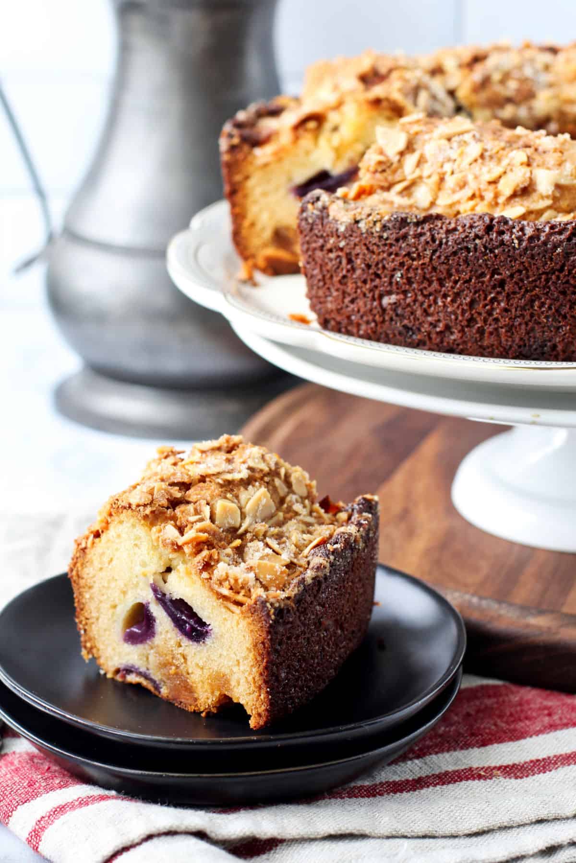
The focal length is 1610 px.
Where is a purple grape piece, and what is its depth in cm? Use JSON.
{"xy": [325, 181], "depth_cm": 64.2}
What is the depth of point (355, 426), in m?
0.683
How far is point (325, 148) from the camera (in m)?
0.634
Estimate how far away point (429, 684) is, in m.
0.466
